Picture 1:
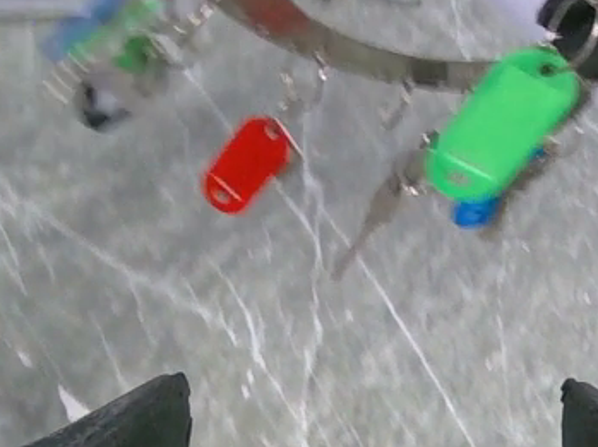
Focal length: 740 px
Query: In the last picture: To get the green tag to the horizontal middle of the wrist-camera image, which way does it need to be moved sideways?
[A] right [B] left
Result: B
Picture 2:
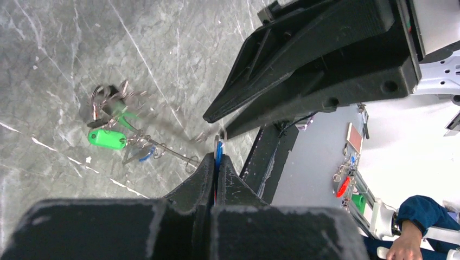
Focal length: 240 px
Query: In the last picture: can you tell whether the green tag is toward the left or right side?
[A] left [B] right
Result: A
